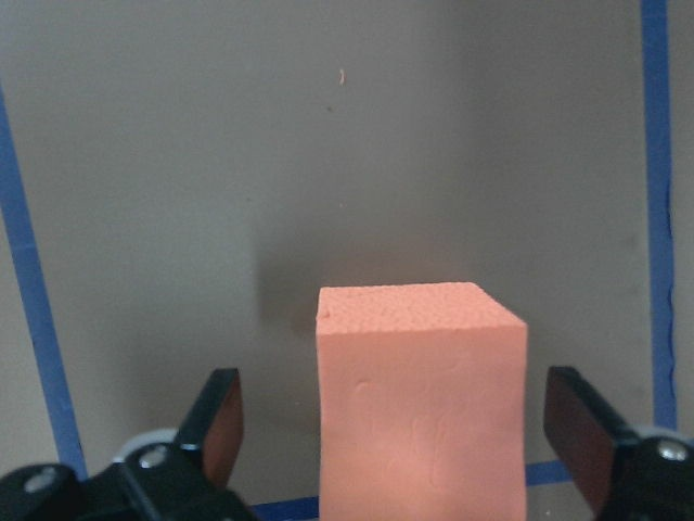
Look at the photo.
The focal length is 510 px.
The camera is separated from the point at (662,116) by 19.2 centimeters.
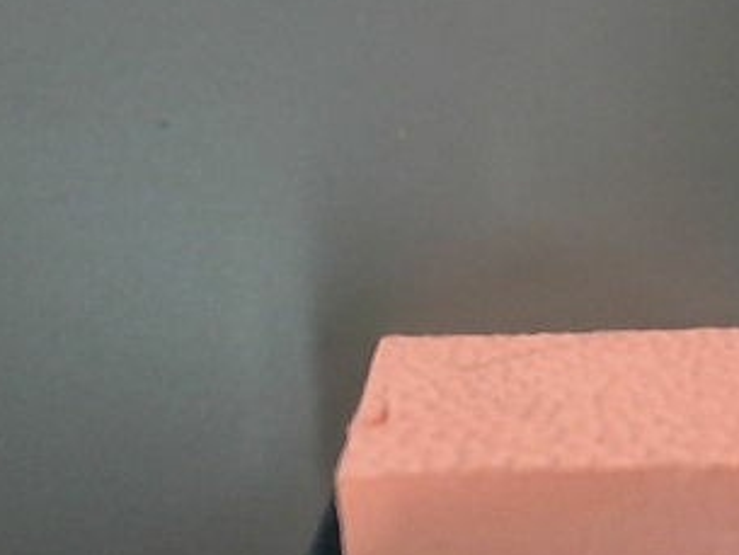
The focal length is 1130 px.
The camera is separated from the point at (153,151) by 17.3 centimeters.
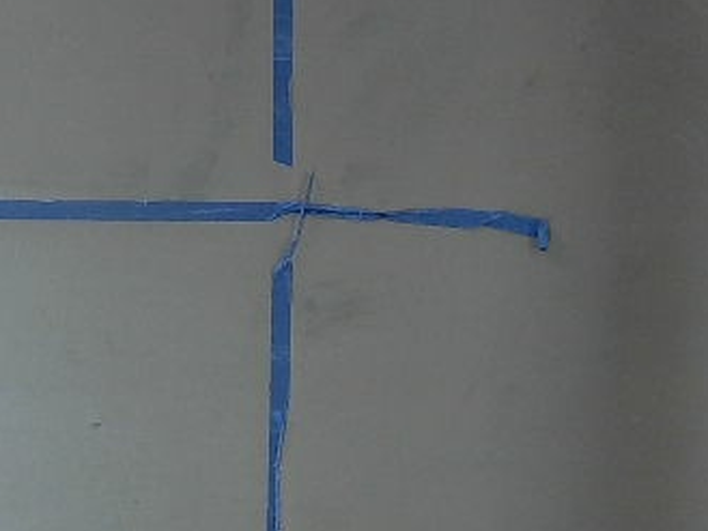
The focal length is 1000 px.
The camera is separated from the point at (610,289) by 52.8 centimeters.
